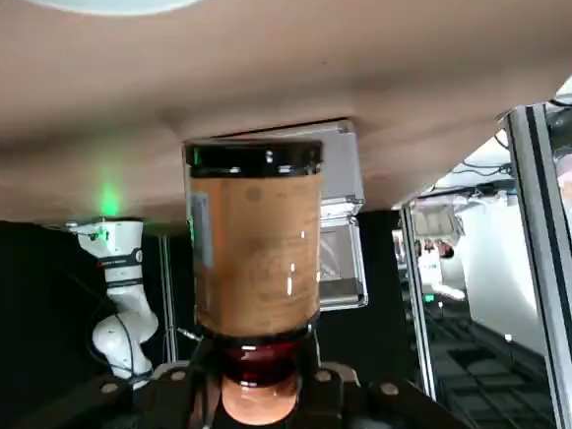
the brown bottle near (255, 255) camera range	109 millimetres
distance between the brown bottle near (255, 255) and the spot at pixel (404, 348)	1719 millimetres
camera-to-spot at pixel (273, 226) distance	108 millimetres
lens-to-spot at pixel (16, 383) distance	945 millimetres
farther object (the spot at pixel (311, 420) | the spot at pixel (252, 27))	the spot at pixel (252, 27)
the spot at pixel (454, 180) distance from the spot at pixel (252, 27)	1050 millimetres
